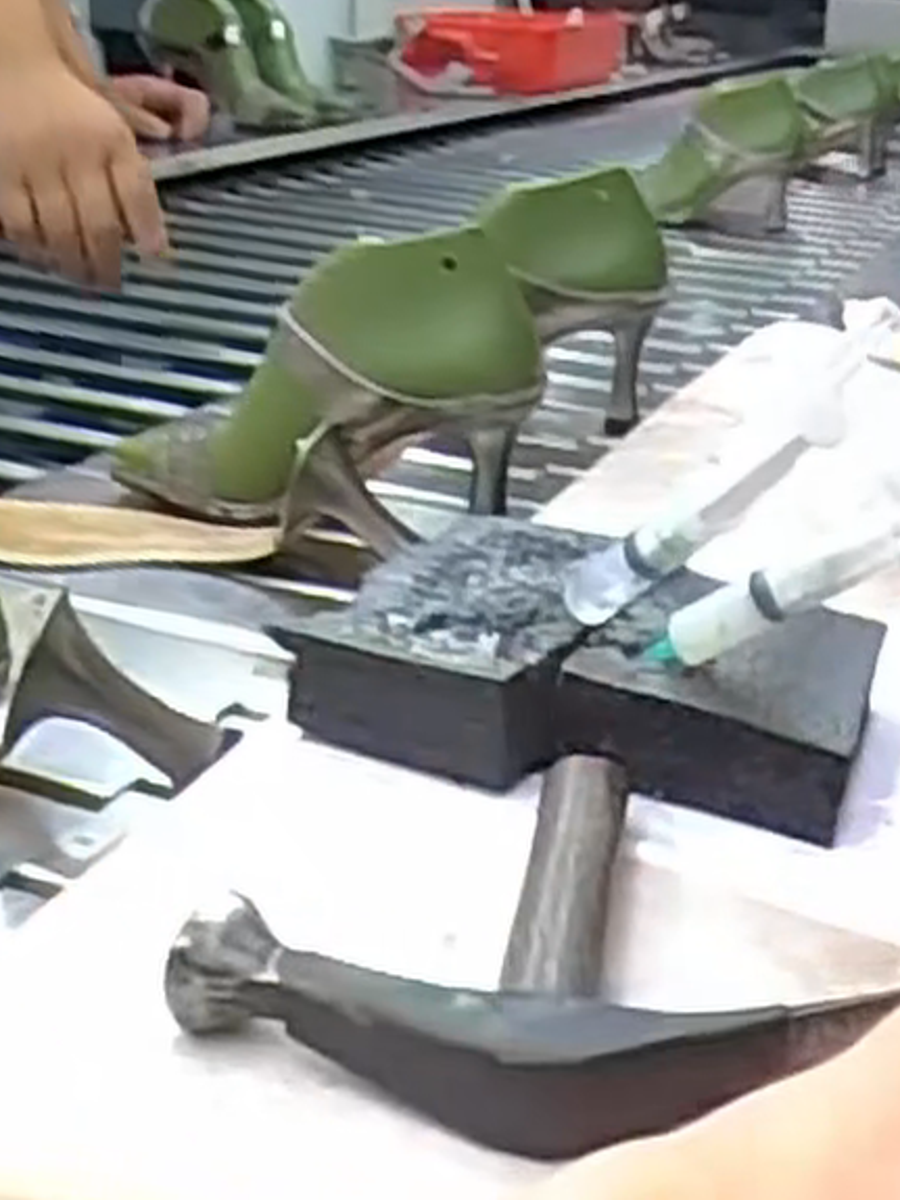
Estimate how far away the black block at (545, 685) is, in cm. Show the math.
Endpoints: (266, 631), (861, 750)
Actual size ~ 19.2 cm
Size in pixels = sqrt((861 - 266)**2 + (750 - 631)**2) = 607 px
Focal length ~ 1620 px
Distance = focal length * actual size / size in pixels = 1620 * 19.2 / 607 = 51.2 cm
